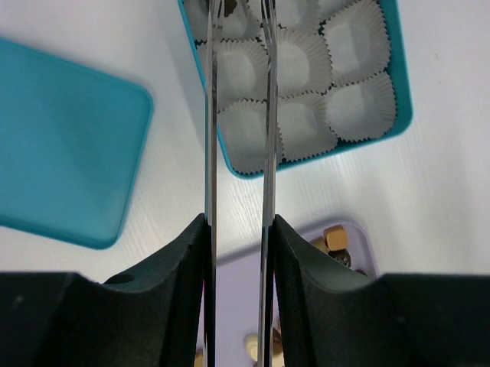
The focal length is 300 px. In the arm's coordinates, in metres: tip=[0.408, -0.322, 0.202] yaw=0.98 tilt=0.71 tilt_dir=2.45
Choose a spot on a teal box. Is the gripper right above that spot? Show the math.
Teal box: pixel (396, 66)
Where the gripper would land: (226, 172)
Gap right in the image ≈ 0.160 m
Gap up in the image ≈ 0.105 m
Image right, in the arm's axes = (cos(yaw), sin(yaw)) = (cos(0.98), sin(0.98)) = (0.557, 0.830)
Image up, in the arm's axes = (-sin(yaw), cos(yaw)) = (-0.830, 0.557)
Move = gap right * image right + gap up * image up = 0.160 * (0.557, 0.830) + 0.105 * (-0.830, 0.557) = (0.002, 0.191) m
Target = tip + move = (0.408, -0.322) + (0.002, 0.191) = (0.410, -0.131) m
Length of the move = sqrt(0.002^2 + 0.191^2) = 0.191 m
Lined up (within 0.02 m)? 0.191 >= 0.02, so no
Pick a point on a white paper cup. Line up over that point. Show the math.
White paper cup: pixel (361, 108)
Where the gripper would land: (226, 172)
Gap right in the image ≈ 0.148 m
Gap up in the image ≈ 0.069 m
Image right, in the arm's axes = (cos(yaw), sin(yaw)) = (cos(0.98), sin(0.98)) = (0.557, 0.830)
Image up, in the arm's axes = (-sin(yaw), cos(yaw)) = (-0.830, 0.557)
Move = gap right * image right + gap up * image up = 0.148 * (0.557, 0.830) + 0.069 * (-0.830, 0.557) = (0.025, 0.161) m
Target = tip + move = (0.408, -0.322) + (0.025, 0.161) = (0.433, -0.161) m
Length of the move = sqrt(0.025^2 + 0.161^2) = 0.163 m
Lined up before moving (within 0.02 m)? 0.163 >= 0.02, so no
